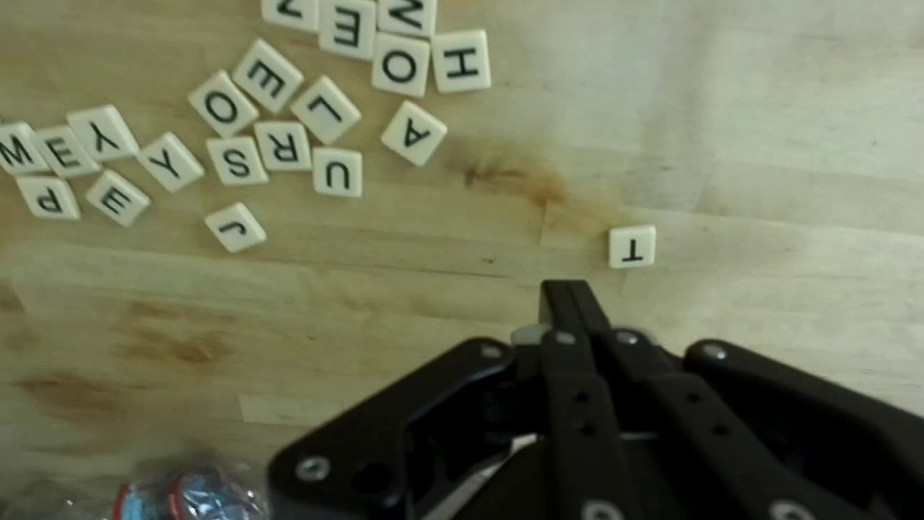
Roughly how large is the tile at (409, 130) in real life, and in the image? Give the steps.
True span ≈ 1.9 cm
Endpoints: (392, 119), (436, 149)
Span in pixels = √((436 − 392)² + (149 − 119)²) = 53 px
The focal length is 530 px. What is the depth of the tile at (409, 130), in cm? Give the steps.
Depth = focal length × true span / span in pixels = 530 × 1.9 / 53 = 19.0 cm
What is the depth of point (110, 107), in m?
0.197
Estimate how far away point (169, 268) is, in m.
0.244
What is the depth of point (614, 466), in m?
0.077
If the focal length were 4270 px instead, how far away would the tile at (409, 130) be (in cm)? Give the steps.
Depth = focal length × true span / span in pixels = 4270 × 1.9 / 53 = 153.1 cm
